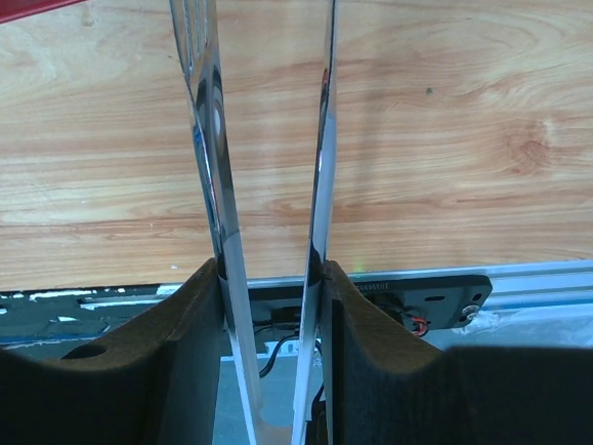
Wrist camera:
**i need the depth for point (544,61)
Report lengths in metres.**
about 0.198 m

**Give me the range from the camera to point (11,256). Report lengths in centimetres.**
about 27.2 cm

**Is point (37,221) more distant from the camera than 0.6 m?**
no

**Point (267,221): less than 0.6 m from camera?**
yes

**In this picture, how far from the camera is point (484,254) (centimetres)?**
about 31.8 cm

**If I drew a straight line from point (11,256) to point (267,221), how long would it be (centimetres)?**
about 16.2 cm

